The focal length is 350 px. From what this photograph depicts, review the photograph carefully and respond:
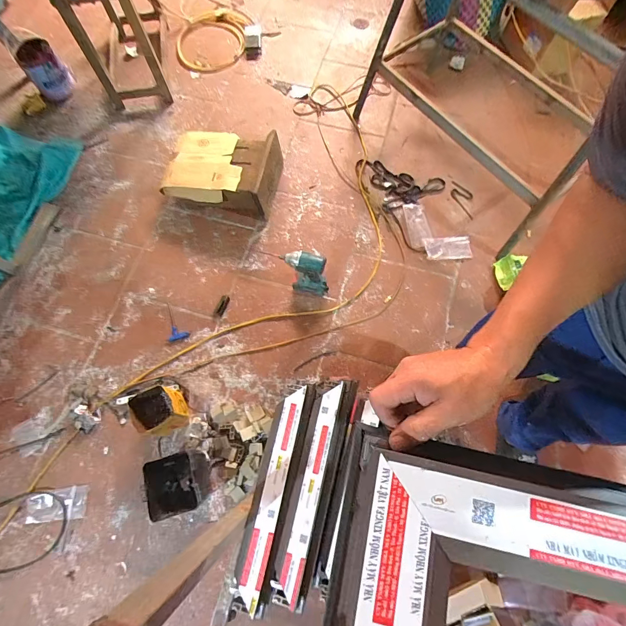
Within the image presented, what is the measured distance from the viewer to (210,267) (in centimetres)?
131.9

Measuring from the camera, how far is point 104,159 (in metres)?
1.473

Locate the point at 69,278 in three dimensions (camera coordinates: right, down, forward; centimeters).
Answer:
(-92.5, -13.0, 130.8)

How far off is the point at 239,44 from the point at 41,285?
1.452 meters

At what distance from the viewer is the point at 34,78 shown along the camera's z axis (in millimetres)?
1496

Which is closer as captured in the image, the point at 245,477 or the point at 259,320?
the point at 245,477

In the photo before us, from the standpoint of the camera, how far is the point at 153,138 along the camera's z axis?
148.8cm

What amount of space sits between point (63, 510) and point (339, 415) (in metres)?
0.928

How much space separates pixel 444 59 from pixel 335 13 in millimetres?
756

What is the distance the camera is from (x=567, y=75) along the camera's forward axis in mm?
1527

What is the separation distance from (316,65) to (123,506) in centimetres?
203.7

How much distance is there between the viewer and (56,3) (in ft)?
4.015

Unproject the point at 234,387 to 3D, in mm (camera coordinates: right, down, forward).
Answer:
(-268, 253, 1185)

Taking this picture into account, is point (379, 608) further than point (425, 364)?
No

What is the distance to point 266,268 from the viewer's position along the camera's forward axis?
1338mm

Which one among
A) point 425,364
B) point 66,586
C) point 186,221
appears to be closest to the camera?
point 425,364

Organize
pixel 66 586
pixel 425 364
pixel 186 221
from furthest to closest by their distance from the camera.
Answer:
pixel 186 221
pixel 66 586
pixel 425 364

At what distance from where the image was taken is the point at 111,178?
145.6cm

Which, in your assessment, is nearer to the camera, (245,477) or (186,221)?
(245,477)

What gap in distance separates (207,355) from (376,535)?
103.1 cm

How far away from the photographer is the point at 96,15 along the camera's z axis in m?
1.522

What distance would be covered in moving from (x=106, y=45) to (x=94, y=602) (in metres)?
2.248

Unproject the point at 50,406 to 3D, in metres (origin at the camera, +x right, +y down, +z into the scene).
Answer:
(-0.899, 0.320, 1.180)
